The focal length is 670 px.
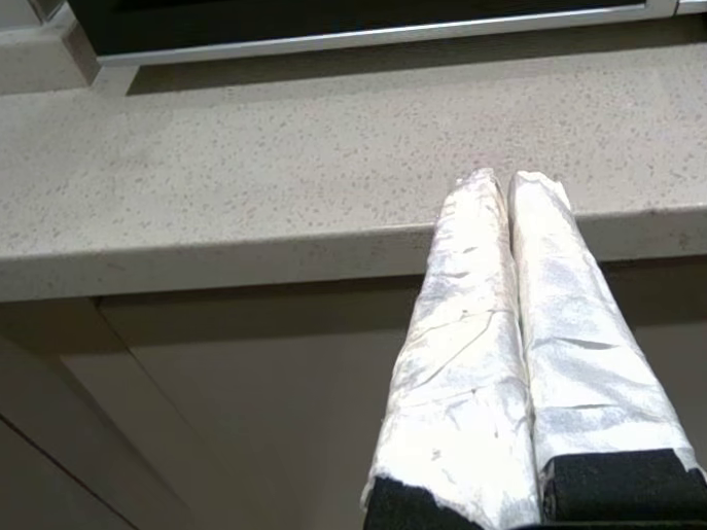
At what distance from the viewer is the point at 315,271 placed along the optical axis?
0.40 metres

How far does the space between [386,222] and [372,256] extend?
0.082 feet

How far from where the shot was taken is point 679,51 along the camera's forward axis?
41.5 centimetres

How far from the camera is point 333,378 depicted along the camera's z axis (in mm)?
505

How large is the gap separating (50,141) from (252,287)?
0.19 m

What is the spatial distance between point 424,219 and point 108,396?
1.078 feet

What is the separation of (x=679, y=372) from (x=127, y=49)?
0.44 metres

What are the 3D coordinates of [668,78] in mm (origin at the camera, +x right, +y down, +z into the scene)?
(200, -119, 400)

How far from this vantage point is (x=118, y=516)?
0.64m

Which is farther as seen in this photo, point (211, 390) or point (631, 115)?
point (211, 390)

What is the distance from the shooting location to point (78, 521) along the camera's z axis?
0.58 meters

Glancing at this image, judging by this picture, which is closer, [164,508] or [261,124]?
[261,124]

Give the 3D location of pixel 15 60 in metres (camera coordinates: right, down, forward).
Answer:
(-0.252, -0.156, 0.534)

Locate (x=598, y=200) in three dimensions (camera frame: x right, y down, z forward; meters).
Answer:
(0.132, -0.035, 0.348)

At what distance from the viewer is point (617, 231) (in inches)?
13.67

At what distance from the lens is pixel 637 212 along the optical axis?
1.111 ft

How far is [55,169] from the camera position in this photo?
0.47 metres

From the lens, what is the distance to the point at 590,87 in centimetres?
41.0

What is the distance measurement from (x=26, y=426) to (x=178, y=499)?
0.811ft

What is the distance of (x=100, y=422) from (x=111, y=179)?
0.24m

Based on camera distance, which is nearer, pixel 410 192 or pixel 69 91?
pixel 410 192
